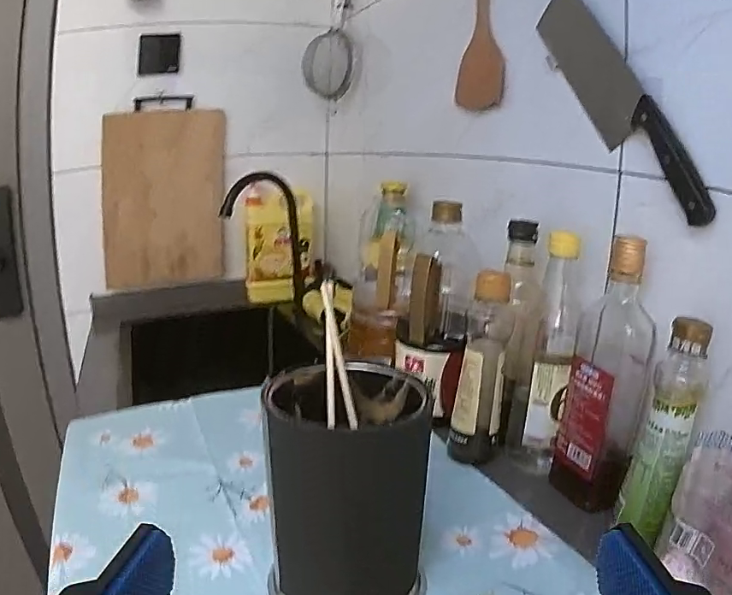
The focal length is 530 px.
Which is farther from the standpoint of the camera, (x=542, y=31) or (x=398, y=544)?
(x=542, y=31)

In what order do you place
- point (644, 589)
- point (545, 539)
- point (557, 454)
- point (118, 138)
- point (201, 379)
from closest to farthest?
point (644, 589) → point (545, 539) → point (557, 454) → point (118, 138) → point (201, 379)

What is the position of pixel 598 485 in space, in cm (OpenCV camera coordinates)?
(21.6, 16.8, 43.2)

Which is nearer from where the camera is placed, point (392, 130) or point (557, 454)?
point (557, 454)

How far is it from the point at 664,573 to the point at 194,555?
38.9 centimetres

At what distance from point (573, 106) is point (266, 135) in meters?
0.74

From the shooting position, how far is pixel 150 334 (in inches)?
38.83

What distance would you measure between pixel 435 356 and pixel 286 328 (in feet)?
1.59

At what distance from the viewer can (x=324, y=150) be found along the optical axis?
45.17 inches

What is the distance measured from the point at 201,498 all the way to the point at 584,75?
0.56 m

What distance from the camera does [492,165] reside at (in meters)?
0.64

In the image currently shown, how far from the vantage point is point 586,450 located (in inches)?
17.20

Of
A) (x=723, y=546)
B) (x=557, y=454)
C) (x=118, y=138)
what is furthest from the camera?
(x=118, y=138)

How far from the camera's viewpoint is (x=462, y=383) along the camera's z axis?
51.6 centimetres

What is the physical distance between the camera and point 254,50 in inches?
40.25

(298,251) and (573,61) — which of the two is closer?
(573,61)

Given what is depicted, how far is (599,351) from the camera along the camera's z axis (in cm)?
42.9

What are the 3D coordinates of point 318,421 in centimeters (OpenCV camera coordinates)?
(-3.3, 8.4, 35.6)

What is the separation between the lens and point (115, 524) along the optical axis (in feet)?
1.32

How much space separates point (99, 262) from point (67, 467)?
0.62m

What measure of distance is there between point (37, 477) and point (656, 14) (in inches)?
55.64

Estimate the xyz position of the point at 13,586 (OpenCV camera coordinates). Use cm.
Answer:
(-99.4, 74.2, 105.1)

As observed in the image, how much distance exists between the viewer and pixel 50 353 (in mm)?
998
